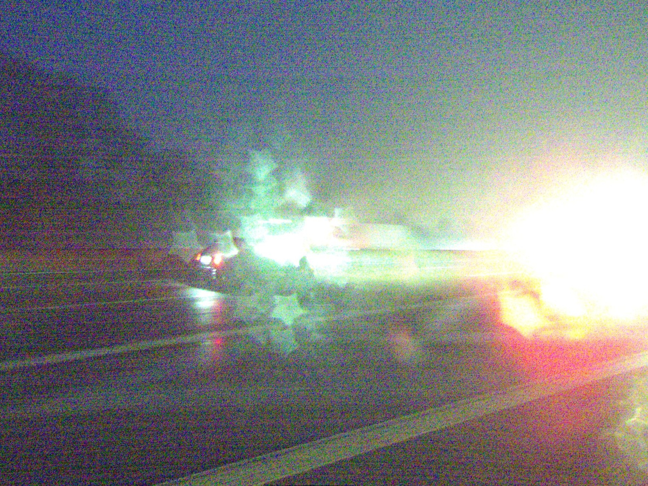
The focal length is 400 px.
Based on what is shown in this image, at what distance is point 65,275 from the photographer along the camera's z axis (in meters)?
12.4

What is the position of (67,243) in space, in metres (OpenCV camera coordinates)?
(-9.94, 0.01, 15.24)

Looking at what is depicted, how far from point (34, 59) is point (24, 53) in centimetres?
4

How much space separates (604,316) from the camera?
8538 millimetres

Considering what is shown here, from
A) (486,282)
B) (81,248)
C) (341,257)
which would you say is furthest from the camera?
(341,257)

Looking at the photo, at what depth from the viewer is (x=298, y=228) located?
38.7 meters

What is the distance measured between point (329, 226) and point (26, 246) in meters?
29.2

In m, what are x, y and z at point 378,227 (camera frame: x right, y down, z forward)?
(6.26, -1.79, 46.35)

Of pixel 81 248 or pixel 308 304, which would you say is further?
pixel 81 248

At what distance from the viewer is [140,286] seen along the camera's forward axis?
10505 millimetres

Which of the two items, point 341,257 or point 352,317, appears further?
point 341,257

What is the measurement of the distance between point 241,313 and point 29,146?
665cm

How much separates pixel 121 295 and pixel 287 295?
3923 mm

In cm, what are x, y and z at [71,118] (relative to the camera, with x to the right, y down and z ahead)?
(-65, -31, 101)

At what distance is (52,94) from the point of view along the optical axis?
3.77 ft

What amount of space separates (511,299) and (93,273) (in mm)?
12825

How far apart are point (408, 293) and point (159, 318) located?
659 centimetres

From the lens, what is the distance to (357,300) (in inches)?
379

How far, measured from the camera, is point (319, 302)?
30.3ft

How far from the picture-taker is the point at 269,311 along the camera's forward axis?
306 inches

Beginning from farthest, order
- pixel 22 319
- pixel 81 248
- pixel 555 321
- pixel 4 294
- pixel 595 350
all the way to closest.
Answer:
pixel 81 248 > pixel 4 294 > pixel 555 321 > pixel 22 319 > pixel 595 350

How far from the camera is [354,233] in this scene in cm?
4380

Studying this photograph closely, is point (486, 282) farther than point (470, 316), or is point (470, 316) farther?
point (486, 282)
